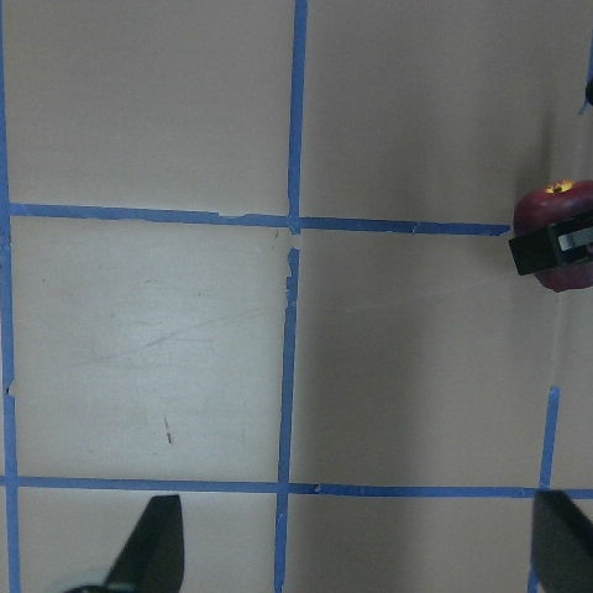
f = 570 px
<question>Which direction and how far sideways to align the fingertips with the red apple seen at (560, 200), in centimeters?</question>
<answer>right: 17.4 cm</answer>
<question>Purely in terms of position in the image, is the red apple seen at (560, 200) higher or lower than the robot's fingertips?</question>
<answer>higher</answer>
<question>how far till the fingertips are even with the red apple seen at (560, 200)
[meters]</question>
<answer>~0.285 m</answer>
